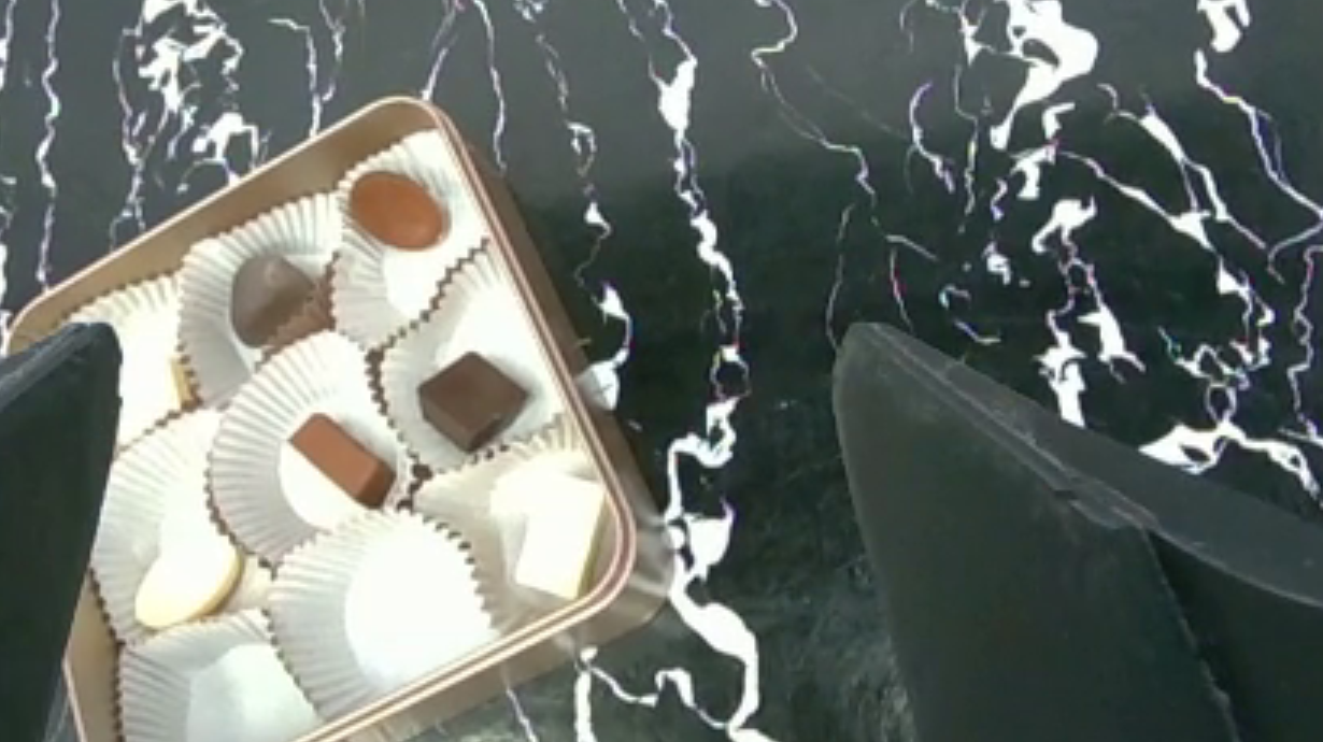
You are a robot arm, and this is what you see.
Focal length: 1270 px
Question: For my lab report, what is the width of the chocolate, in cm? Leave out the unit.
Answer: 2.9

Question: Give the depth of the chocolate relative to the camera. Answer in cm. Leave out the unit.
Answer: 42.4

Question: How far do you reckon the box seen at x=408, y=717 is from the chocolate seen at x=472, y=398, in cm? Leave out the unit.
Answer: 10.2

